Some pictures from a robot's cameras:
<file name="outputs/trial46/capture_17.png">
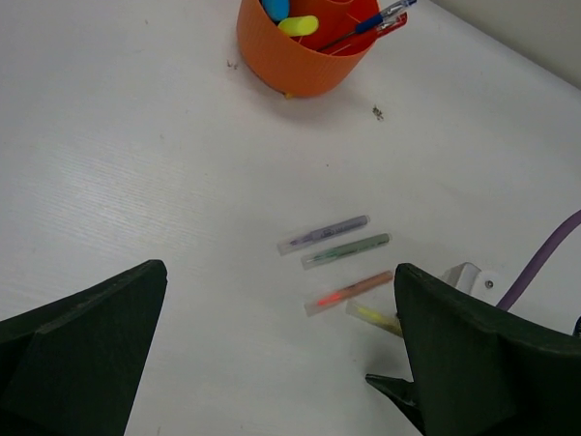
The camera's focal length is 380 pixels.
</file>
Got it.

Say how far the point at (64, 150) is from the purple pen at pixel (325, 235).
Best guess: 10.6 inches.
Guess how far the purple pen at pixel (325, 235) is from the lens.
Approximately 16.4 inches.
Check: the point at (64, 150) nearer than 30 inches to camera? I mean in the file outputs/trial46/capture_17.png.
yes
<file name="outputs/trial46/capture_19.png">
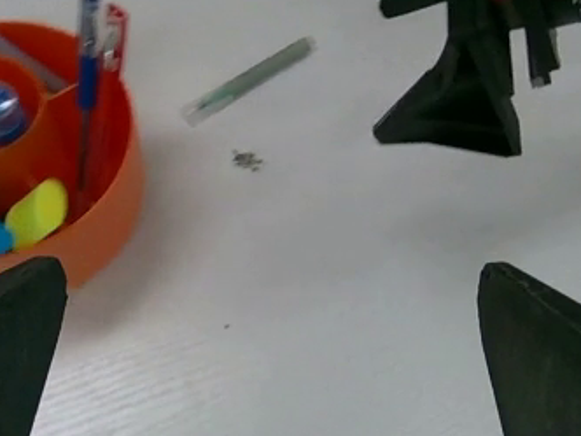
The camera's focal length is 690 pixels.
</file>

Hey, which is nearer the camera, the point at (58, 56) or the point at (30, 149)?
It's the point at (30, 149).
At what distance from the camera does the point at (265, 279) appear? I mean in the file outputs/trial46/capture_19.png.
The depth is 17.2 inches.
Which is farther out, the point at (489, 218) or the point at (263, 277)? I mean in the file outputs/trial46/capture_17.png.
Farther: the point at (489, 218)
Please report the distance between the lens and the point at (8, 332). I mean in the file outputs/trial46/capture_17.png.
3.0 inches or so.
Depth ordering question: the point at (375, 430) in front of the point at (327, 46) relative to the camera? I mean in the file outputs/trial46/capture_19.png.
yes
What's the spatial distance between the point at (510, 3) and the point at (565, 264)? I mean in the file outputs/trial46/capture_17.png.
Just about 16.3 inches.
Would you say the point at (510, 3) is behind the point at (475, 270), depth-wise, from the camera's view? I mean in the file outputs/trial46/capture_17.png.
yes
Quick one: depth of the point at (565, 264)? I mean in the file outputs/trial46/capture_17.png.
It's 21.8 inches away.
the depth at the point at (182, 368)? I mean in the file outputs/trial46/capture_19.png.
Looks like 16.1 inches.
